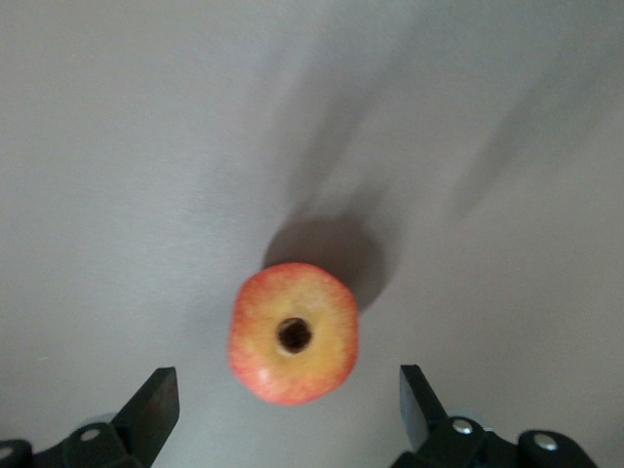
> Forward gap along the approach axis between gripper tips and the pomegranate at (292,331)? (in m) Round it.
0.03m
